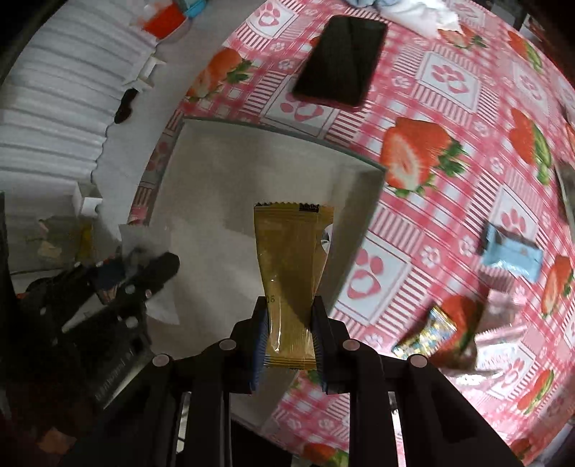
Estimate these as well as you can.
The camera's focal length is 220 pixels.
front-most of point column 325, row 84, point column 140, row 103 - point column 325, row 84
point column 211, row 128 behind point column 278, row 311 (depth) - 0.081 m
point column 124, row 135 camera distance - 1.082 m
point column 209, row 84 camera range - 0.198 m
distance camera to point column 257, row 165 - 0.200 m
